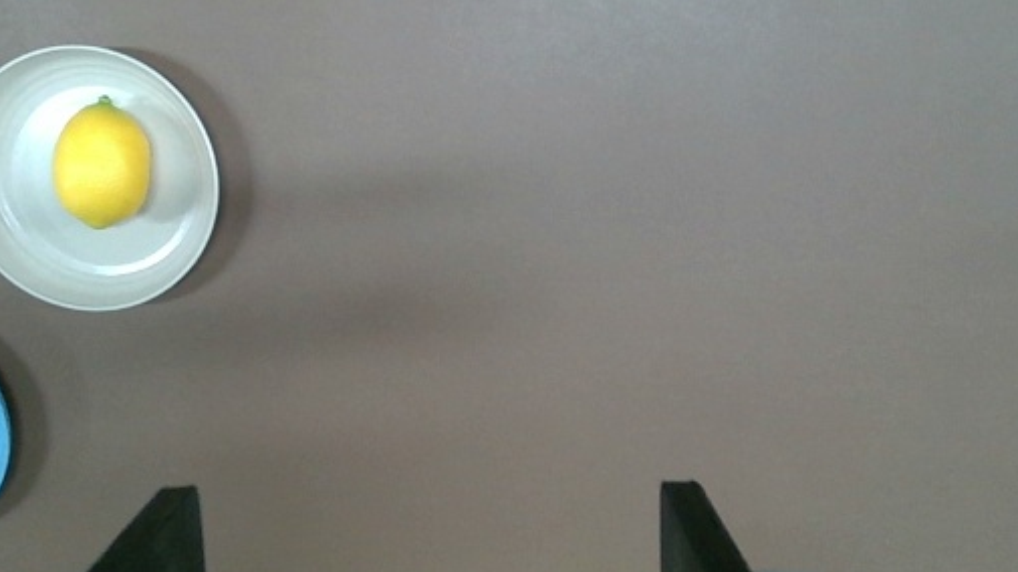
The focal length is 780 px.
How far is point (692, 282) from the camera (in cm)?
60.2
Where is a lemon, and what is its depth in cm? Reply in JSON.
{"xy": [101, 152], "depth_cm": 52.7}
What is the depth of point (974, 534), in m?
0.636
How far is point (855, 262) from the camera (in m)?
0.597
